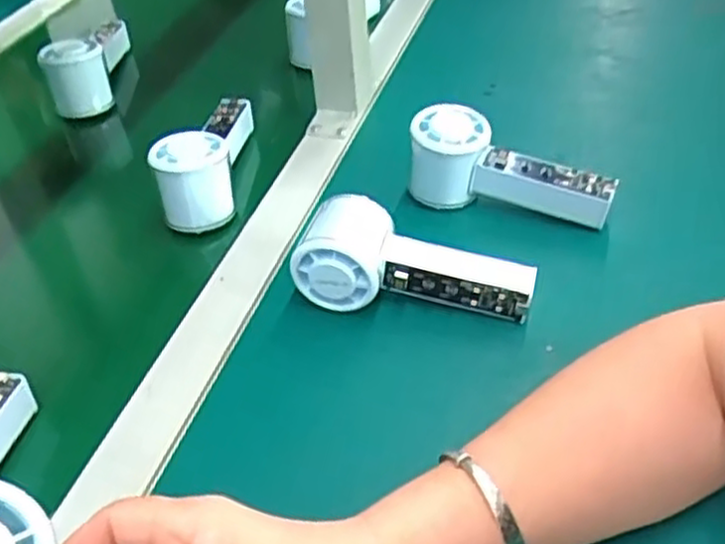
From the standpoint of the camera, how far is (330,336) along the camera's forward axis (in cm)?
48.1

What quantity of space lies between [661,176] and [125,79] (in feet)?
2.74

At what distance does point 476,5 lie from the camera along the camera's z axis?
34.73 inches

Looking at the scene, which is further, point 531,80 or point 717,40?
point 717,40

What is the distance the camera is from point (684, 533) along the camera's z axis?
365 mm

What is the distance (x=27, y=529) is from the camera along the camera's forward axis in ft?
0.88

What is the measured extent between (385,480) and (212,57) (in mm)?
1128

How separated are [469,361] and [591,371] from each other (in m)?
0.11

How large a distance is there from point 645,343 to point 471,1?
612 millimetres

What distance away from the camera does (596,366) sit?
371 millimetres

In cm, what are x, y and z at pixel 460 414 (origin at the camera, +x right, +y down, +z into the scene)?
(5.7, 8.3, 44.1)

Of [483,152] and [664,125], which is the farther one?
[664,125]

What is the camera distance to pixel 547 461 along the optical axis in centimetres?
33.6

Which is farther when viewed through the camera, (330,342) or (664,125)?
(664,125)

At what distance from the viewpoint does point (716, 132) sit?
3.961ft

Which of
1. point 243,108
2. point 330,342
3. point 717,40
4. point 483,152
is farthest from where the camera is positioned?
point 717,40

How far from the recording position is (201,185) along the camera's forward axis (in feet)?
1.78

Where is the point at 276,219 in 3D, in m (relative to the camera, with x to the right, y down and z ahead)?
(-0.065, -0.040, 0.573)

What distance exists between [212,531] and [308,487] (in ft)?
0.43

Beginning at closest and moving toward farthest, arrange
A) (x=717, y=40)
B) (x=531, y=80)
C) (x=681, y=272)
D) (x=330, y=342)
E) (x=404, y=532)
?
(x=404, y=532)
(x=330, y=342)
(x=531, y=80)
(x=717, y=40)
(x=681, y=272)

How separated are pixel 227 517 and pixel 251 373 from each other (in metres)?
0.16

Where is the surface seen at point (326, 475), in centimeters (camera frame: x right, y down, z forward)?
(-2.1, 11.5, 42.8)

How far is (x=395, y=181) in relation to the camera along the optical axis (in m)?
0.74
